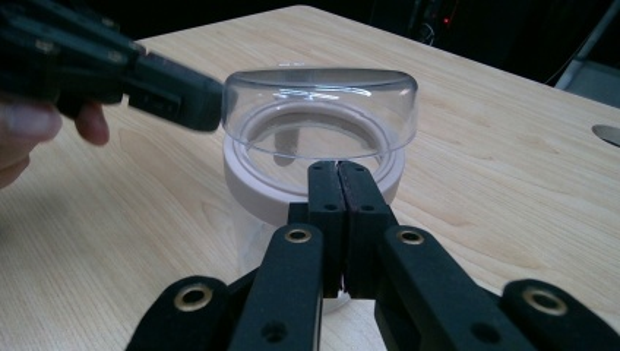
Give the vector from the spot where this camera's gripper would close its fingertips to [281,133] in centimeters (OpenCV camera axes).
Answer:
(-1.9, -2.3, 0.1)

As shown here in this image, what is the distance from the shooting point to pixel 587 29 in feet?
4.08

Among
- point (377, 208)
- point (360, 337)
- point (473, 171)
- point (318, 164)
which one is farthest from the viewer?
point (473, 171)

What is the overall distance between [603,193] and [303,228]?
0.32 meters

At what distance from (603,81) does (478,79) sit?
1.25 metres

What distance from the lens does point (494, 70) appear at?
454 mm

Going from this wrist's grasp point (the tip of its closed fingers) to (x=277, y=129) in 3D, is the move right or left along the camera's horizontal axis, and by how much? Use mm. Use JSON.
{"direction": "left", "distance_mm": 20}

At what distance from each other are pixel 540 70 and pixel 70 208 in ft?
5.84

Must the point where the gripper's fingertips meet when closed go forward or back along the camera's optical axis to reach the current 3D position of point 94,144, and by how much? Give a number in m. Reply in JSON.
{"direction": "forward", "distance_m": 0.047}

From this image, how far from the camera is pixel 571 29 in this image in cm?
128.6

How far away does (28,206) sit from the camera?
0.21m

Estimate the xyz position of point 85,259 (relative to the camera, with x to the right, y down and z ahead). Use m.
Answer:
(-0.133, 0.049, 0.188)

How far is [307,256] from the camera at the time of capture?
0.07m

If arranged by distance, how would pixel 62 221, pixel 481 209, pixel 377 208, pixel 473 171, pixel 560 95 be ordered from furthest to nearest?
pixel 560 95, pixel 473 171, pixel 481 209, pixel 62 221, pixel 377 208

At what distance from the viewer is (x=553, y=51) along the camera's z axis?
4.449 ft

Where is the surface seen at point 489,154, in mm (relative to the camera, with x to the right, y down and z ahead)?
(172, -21, 301)

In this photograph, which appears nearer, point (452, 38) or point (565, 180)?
point (565, 180)

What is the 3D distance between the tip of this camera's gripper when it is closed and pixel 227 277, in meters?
0.11

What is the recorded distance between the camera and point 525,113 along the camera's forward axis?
1.204 feet

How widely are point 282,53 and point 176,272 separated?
345 millimetres

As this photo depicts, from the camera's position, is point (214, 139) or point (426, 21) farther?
point (426, 21)

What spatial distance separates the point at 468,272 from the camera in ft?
0.66

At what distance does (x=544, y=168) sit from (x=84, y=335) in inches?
14.38

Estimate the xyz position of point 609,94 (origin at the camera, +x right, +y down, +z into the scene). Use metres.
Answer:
(1.179, -0.323, 1.238)

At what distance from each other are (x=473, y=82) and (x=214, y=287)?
452mm

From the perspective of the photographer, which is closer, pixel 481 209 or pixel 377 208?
pixel 377 208

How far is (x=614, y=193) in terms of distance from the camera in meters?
0.27
